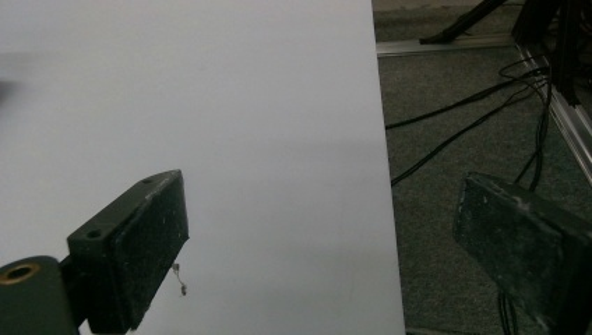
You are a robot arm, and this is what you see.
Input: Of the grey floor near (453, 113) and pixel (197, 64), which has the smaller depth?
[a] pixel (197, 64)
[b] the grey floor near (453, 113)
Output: a
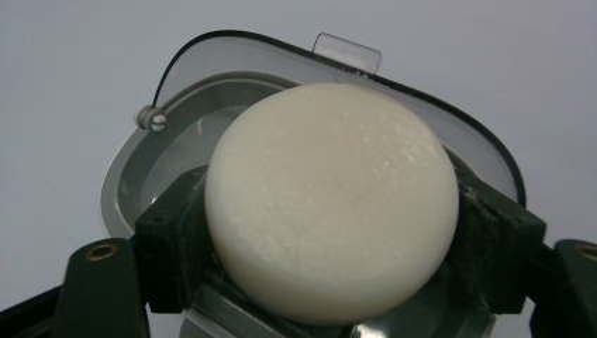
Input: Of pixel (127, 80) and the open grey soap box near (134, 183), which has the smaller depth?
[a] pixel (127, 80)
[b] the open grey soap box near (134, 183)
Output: b
